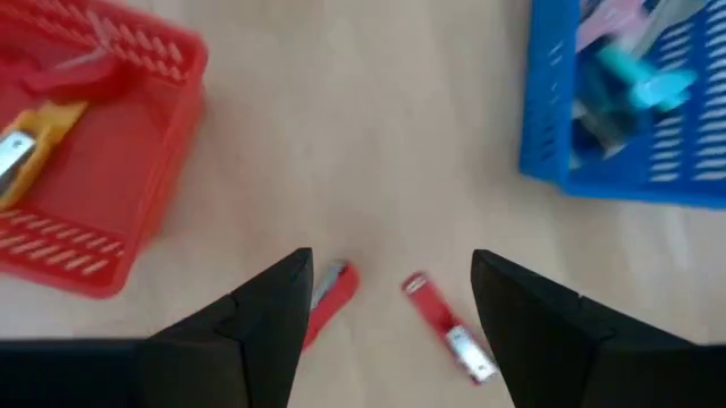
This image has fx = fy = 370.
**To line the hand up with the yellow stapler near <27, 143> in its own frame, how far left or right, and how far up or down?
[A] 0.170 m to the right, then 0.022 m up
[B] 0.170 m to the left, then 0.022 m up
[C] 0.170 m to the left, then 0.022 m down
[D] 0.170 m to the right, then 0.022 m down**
B

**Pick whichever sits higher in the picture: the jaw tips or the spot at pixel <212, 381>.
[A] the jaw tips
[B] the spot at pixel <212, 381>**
A

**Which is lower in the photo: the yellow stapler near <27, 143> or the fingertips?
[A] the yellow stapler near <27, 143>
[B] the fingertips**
B

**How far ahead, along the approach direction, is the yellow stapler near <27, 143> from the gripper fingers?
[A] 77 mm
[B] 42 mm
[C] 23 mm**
A

